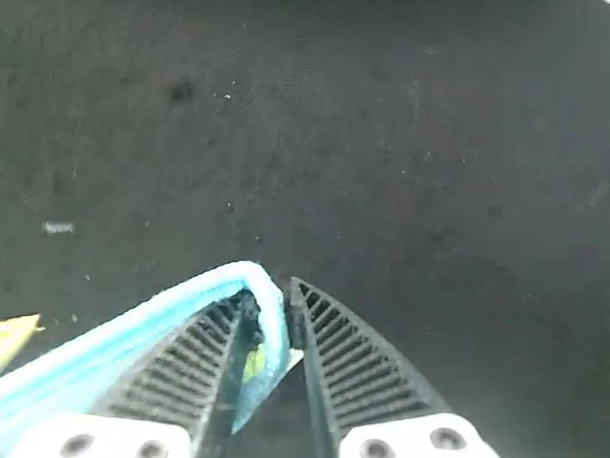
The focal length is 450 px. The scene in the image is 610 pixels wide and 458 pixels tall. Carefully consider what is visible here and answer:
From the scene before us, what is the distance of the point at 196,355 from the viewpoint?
10.2 centimetres

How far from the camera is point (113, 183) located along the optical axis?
0.329m

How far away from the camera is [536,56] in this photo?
0.347m

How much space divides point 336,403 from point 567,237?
0.299 m

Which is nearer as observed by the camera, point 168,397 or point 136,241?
point 168,397

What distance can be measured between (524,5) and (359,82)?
0.478 feet

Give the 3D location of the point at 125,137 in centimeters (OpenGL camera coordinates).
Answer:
(-13.2, 6.7, -33.4)

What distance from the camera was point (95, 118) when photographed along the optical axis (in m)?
0.336

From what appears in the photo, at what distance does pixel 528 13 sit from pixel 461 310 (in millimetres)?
237

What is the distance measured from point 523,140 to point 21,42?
0.387 metres

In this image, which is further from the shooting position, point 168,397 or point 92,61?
point 92,61

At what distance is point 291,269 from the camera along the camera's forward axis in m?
0.321

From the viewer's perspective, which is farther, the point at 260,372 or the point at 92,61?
the point at 92,61

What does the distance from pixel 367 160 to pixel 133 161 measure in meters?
0.171

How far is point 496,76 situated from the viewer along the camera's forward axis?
344 millimetres

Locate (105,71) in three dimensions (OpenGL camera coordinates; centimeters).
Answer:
(-15.1, 11.9, -34.3)

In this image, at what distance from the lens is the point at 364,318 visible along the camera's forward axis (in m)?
0.317

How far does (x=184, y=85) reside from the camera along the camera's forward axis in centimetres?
34.1

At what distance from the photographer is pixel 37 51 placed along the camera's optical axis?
1.131ft

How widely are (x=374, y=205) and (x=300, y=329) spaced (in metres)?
0.217

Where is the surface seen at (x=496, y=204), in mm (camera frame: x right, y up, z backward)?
(138, 18, -329)
